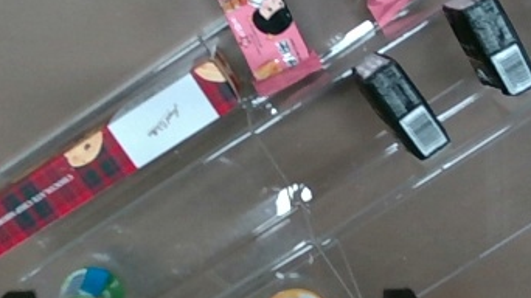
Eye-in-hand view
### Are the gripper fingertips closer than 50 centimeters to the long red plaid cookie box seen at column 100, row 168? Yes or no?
yes

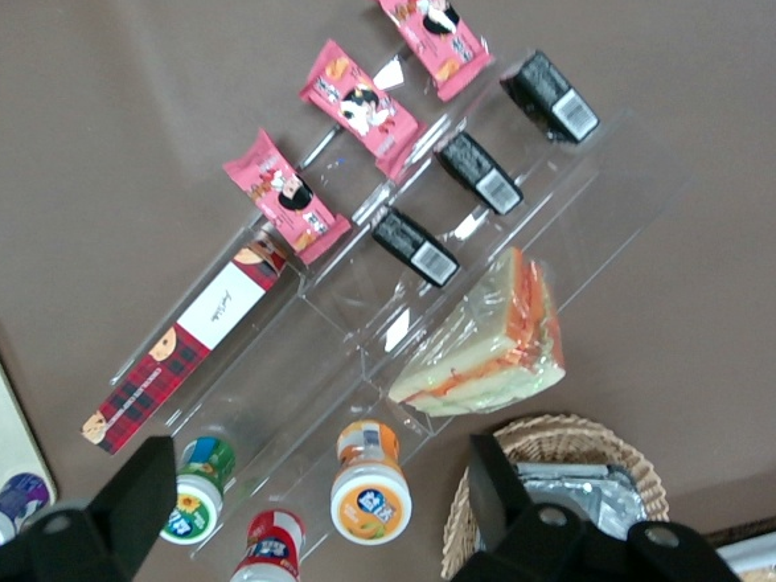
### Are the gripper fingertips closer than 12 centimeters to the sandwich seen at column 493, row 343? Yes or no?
no

